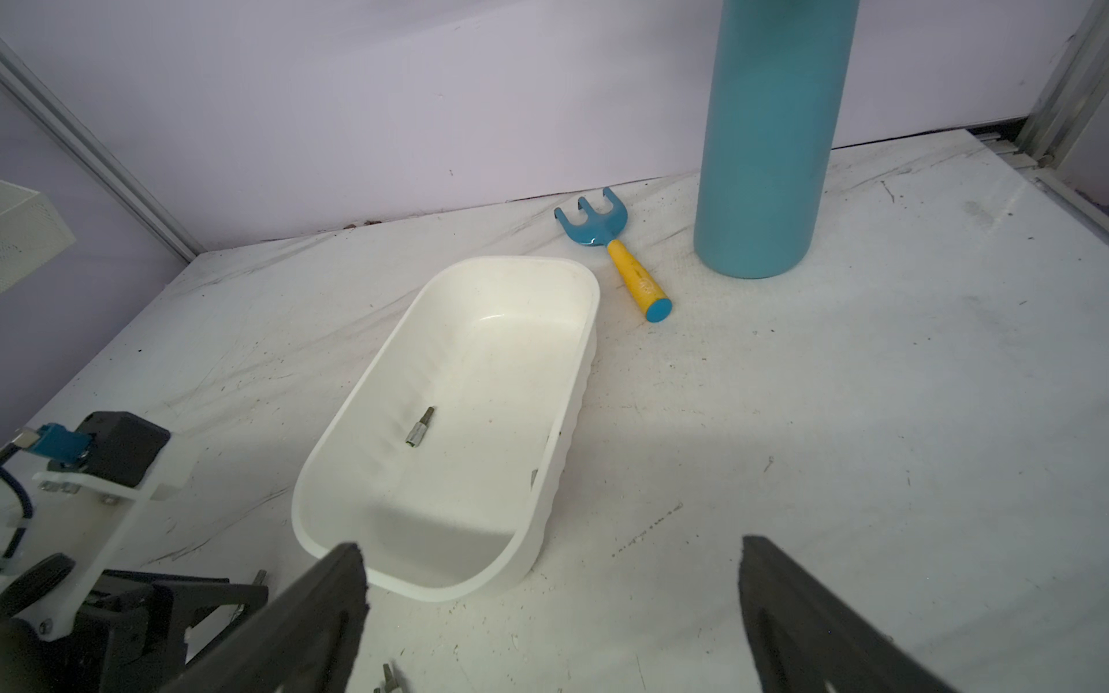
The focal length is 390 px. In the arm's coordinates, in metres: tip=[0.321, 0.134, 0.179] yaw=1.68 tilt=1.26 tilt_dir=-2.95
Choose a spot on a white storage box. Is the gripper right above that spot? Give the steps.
White storage box: pixel (487, 352)
Spot straight below the gripper: (621, 666)
Error right in the picture ≈ -0.098 m
Error up in the picture ≈ 0.221 m
Picture right, in the arm's axes = (cos(yaw), sin(yaw)) = (cos(1.68), sin(1.68)) = (-0.109, 0.994)
Picture up, in the arm's axes = (-sin(yaw), cos(yaw)) = (-0.994, -0.109)
Move = error right * picture right + error up * picture up = -0.098 * (-0.109, 0.994) + 0.221 * (-0.994, -0.109) = (-0.209, -0.122) m
New position = tip + move = (0.321, 0.134) + (-0.209, -0.122) = (0.112, 0.012) m
Length of the move = sqrt((-0.209)^2 + (-0.122)^2) = 0.242 m
Lined up (within 0.02 m)? 0.242 >= 0.02, so no
